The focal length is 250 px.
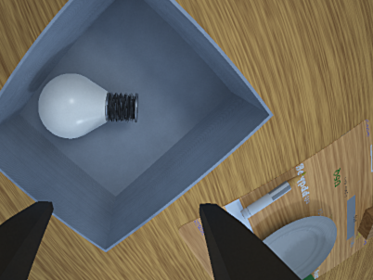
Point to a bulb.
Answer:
[81,105]

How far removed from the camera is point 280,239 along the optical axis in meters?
0.33

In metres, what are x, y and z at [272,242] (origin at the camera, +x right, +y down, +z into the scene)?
(0.126, 0.144, 0.319)

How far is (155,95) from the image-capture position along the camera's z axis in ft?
0.76

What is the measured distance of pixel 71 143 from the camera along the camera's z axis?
0.23 m

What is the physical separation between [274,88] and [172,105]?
10.9cm

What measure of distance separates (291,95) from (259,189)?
118mm

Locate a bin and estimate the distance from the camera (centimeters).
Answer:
(121, 156), 24.7 centimeters

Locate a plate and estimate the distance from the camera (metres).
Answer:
[303,243], 0.344 metres

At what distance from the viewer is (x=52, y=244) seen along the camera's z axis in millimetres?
284

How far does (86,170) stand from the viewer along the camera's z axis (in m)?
0.25

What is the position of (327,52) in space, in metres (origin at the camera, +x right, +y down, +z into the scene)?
(0.166, -0.098, 0.242)

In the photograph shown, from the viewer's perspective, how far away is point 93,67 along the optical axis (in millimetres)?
211

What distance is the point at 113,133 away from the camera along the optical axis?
0.778ft

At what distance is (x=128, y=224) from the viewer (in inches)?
7.64

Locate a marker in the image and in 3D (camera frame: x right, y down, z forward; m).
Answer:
[270,196], at (0.104, 0.068, 0.285)
